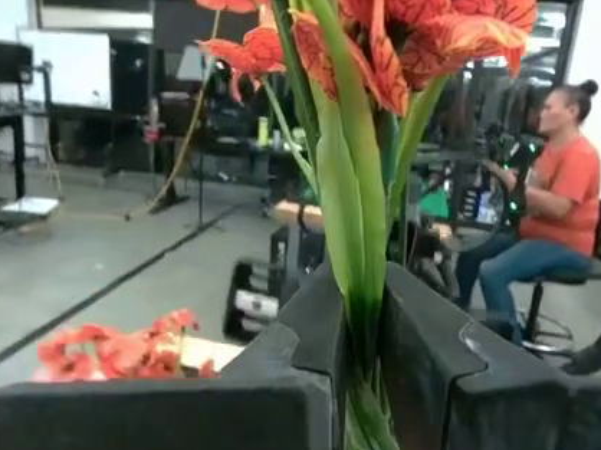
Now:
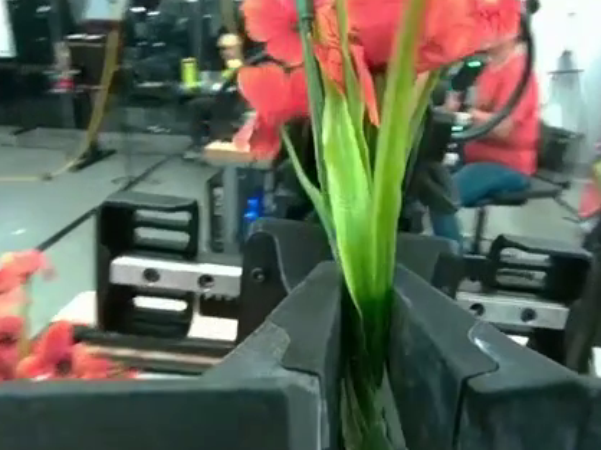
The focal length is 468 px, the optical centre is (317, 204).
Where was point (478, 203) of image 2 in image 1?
[533, 279]
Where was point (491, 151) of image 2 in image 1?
[546, 229]
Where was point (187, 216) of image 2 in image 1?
moved
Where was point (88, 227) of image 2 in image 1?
[158, 268]
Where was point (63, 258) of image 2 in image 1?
[134, 294]
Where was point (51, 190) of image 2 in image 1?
[129, 229]
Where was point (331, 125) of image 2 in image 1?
moved
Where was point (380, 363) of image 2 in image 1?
moved
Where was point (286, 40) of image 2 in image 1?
moved
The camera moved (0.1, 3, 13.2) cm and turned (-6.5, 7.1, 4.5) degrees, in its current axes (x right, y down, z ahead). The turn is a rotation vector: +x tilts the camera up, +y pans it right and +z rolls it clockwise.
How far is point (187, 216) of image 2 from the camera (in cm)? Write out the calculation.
Same point in image 1: it moved, so can't triangulate
Depth ≈ 18.5 cm
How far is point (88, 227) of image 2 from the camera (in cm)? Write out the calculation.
Same point in image 1: (158, 268)
Lens distortion: small
With the camera's turn undone = (158, 268) rotated by (6.5, -7.1, -4.5) degrees = (96, 231)
Shift in x = 96 − 88 = 8 px, too small to triangulate
Depth ≈ 298.9 cm
